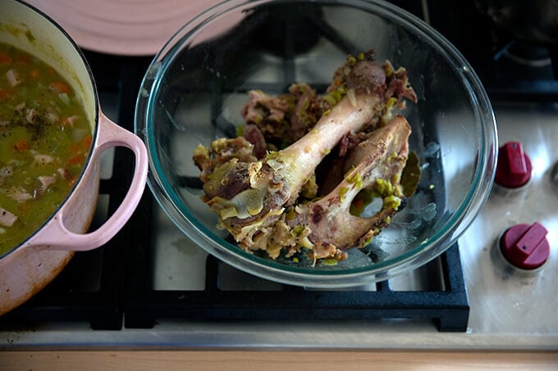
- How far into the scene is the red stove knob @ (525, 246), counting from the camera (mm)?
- 809 millimeters
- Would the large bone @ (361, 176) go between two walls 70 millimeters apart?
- yes
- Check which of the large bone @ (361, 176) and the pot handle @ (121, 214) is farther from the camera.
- the large bone
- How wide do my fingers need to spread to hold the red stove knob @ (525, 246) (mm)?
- 44 millimeters
